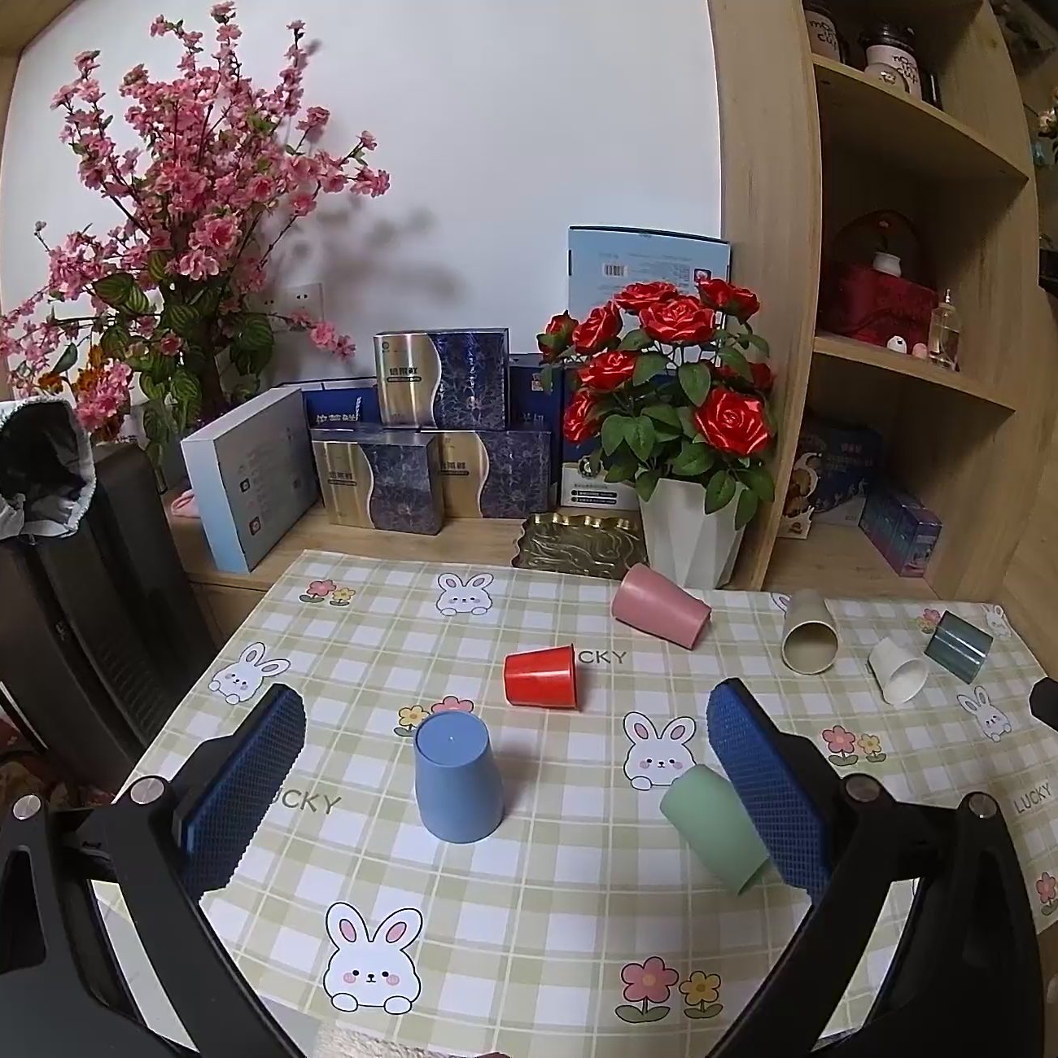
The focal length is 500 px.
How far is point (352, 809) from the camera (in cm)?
37.6
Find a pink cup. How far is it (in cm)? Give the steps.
Pixel: (653, 604)
Opposite edges: (648, 633), (674, 584)
Span in the image = √((674 − 648)² + (633 − 584)²) = 55 px
True span ≈ 6.3 cm
Distance from the camera = focal length × true span ÷ span in the image = 500 × 6.3 ÷ 55 = 57.3 cm
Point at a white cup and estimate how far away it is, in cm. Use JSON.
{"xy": [902, 670], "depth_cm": 44.7}
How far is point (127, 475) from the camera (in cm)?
58.8
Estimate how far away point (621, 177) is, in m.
0.691
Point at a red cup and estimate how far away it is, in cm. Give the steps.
Pixel: (539, 677)
Opposite edges: (504, 680), (575, 676)
Span in the image = √((575 − 504)² + (680 − 676)²) = 71 px
True span ≈ 6.8 cm
Distance from the camera = focal length × true span ÷ span in the image = 500 × 6.8 ÷ 71 = 47.9 cm
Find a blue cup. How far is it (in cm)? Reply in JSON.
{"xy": [458, 780], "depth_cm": 31.6}
